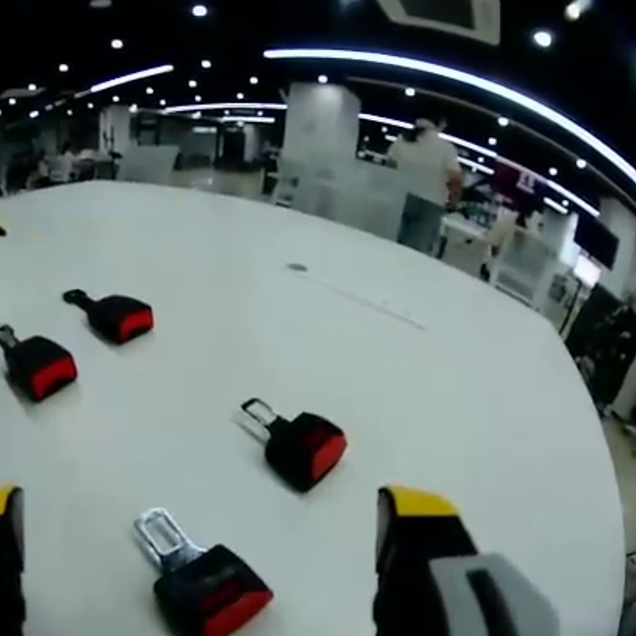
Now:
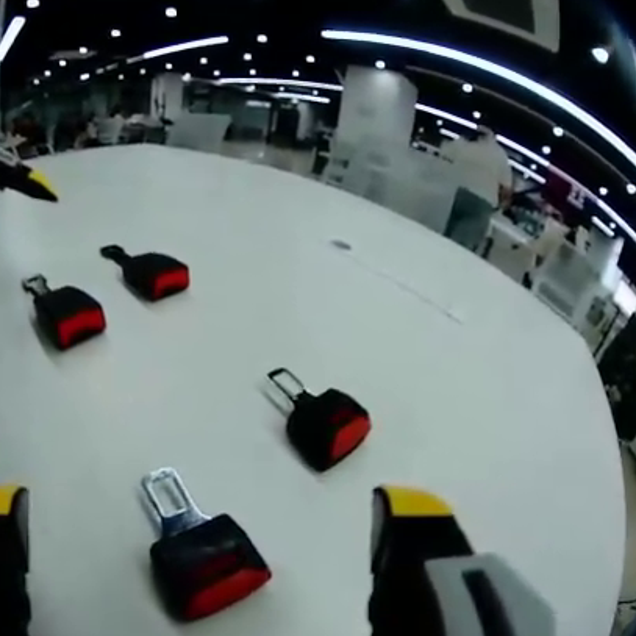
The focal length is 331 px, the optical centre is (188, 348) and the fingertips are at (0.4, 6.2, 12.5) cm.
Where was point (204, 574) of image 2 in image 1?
[209, 602]
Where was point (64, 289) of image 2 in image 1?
[33, 340]
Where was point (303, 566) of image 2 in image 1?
[300, 584]
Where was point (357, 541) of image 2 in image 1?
[348, 554]
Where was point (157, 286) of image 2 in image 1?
[122, 329]
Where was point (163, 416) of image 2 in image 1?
[145, 458]
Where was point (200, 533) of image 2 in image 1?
[199, 566]
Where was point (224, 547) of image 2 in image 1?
[223, 576]
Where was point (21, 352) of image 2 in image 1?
out of view
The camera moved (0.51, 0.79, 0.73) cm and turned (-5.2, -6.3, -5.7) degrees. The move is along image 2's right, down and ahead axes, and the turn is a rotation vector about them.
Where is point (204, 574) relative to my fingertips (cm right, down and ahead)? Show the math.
Match in image 1: (209, 602)
Lens distortion: too large to triangulate
Depth by eye ≈ 12.3 cm
Right of the camera ≈ 0.7 cm
Down from the camera ≈ 10.1 cm
Offset = (right, down, depth) - fingertips = (0.7, 10.1, 12.3) - (0.4, 6.2, 12.5) = (0.3, 3.9, -0.2) cm
Is that point where the fingertips would close? no
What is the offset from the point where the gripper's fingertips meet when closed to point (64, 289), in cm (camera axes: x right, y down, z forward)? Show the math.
Match in image 1: (33, 340)
Lens distortion: too large to triangulate
Depth by eye ≈ 30.1 cm
Right of the camera ≈ -12.0 cm
Down from the camera ≈ -5.7 cm
Offset = (right, down, depth) - fingertips = (-12.0, -5.7, 30.1) - (0.4, 6.2, 12.5) = (-12.4, -11.9, 17.6) cm
Is that point where the fingertips would close? no
